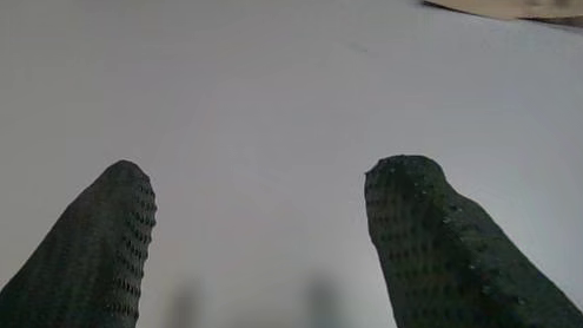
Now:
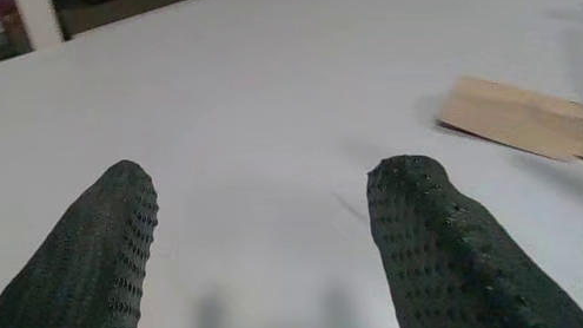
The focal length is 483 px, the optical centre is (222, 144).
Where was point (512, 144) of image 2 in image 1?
[473, 12]
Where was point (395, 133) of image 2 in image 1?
[388, 9]
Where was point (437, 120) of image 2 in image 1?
[420, 1]
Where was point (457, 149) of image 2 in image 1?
[434, 16]
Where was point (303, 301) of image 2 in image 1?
[331, 92]
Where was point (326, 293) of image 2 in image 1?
[346, 87]
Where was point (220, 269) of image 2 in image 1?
[271, 80]
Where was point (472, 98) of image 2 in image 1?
out of view
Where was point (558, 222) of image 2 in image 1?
[501, 49]
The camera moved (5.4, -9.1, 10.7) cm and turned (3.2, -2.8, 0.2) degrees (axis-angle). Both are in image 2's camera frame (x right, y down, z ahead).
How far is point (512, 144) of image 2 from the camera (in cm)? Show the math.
In image 1: (473, 12)
Lens distortion: small
Corrected for the turn = (473, 12) rotated by (-3.2, 2.8, -0.2) degrees = (500, 37)
Shift in y = 37 − 144 = -107 px
Pixels from centre = 37 − 144 = -107 px
Depth = (focal length × move down − pixels from centre × move ahead) ÷ shift = (483 × (-9.1) − (-107) × 10.7) ÷ (-107) = (-4395.3 − (-1144.9)) ÷ (-107) = -3250.4 ÷ (-107) = 30.4 cm
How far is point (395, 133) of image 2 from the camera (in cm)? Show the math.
In image 1: (388, 9)
Lens distortion: small
Corrected for the turn = (388, 9) rotated by (-3.2, 2.8, -0.2) degrees = (412, 35)
Shift in y = 35 − 133 = -98 px
Pixels from centre = 35 − 144 = -109 px
Depth = (focal length × move down − pixels from centre × move ahead) ÷ shift = (483 × (-9.1) − (-109) × 10.7) ÷ (-98) = (-4395.3 − (-1166.3)) ÷ (-98) = -3229 ÷ (-98) = 32.9 cm
